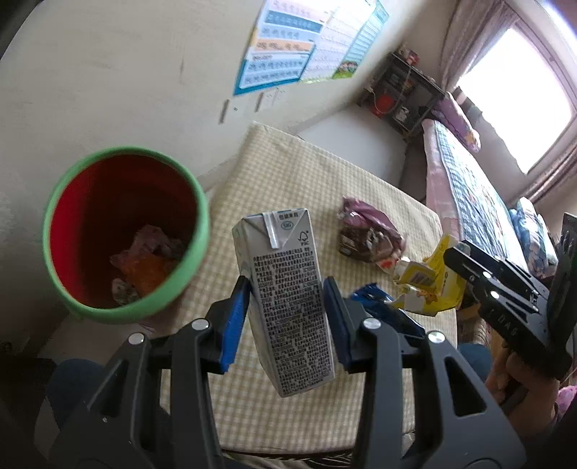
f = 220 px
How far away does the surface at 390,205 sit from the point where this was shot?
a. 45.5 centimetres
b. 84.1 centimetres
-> a.
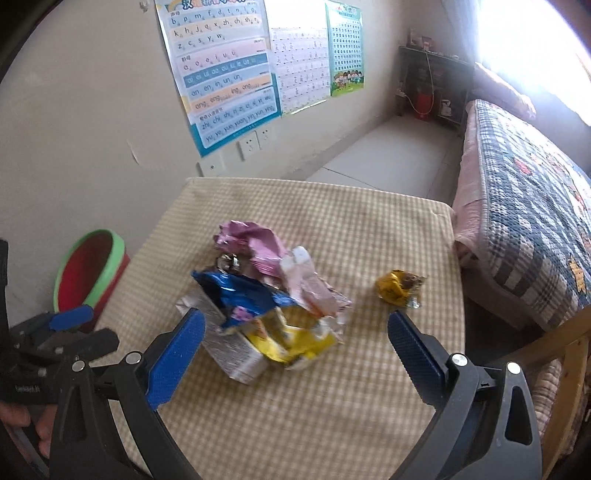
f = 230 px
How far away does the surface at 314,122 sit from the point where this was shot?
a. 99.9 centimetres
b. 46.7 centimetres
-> a.
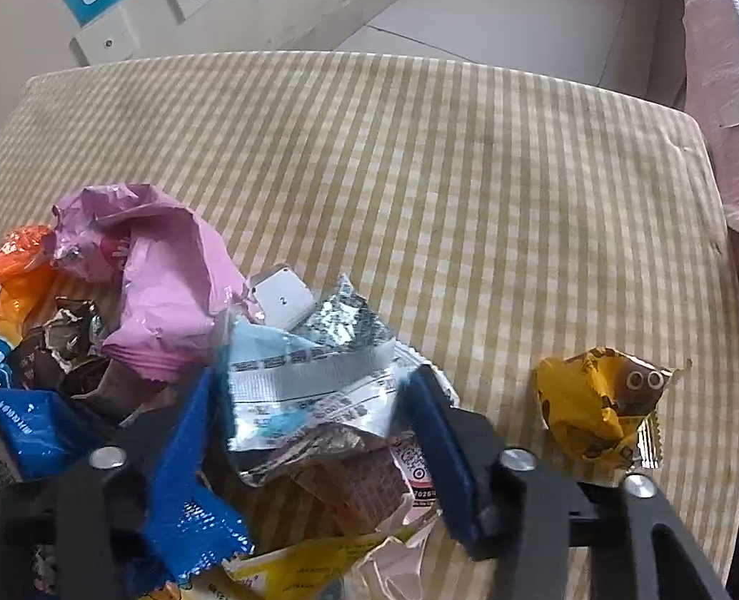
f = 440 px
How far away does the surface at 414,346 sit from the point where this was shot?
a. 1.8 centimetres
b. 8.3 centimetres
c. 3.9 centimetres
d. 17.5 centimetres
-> d.
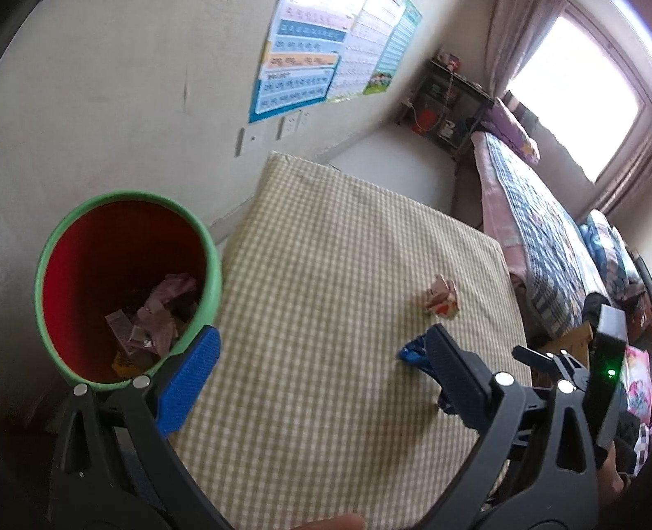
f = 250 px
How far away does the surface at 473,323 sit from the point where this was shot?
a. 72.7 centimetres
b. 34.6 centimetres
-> b.
